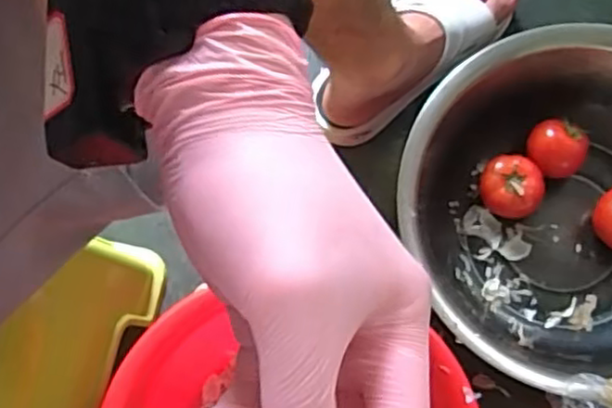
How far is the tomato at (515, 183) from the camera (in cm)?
74.2
